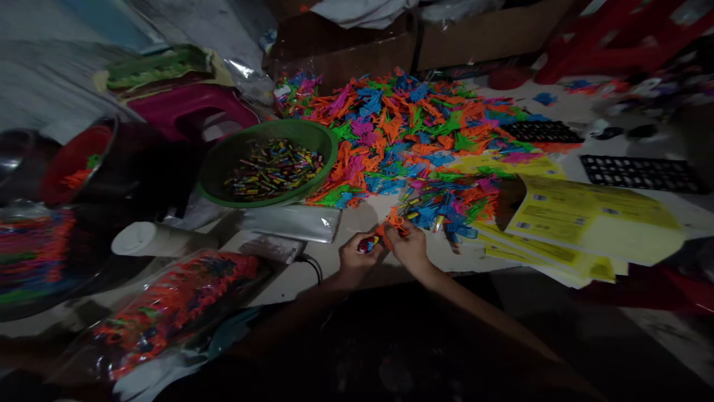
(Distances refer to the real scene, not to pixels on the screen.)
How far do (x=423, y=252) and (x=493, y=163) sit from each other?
1.387ft

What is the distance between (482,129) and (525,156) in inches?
5.82

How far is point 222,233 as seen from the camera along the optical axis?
48.4cm

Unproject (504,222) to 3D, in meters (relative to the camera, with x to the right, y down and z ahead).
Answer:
(0.349, 0.064, 0.397)

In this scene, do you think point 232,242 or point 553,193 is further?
point 232,242

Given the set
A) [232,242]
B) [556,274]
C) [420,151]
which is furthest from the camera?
[420,151]

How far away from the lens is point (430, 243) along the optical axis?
0.404m

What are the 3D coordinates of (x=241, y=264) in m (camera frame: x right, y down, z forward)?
(-0.206, 0.159, 0.337)

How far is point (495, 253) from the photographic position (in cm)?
37.1

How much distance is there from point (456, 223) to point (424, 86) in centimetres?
76.9

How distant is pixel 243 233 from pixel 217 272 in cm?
15.8

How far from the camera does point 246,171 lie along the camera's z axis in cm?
49.4

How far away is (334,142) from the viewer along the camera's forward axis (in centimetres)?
41.1

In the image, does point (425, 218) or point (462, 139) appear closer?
point (425, 218)

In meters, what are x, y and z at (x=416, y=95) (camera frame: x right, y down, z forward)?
(0.187, -0.387, 0.487)

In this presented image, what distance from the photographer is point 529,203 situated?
36.0 centimetres

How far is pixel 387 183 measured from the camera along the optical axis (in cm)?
48.8

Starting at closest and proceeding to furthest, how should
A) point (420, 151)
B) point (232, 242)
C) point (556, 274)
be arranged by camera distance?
point (556, 274), point (232, 242), point (420, 151)

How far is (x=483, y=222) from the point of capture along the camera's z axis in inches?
15.87

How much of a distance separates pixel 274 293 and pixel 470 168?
0.638 metres

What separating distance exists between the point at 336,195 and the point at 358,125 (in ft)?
0.853

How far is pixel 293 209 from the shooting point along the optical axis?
0.480 m
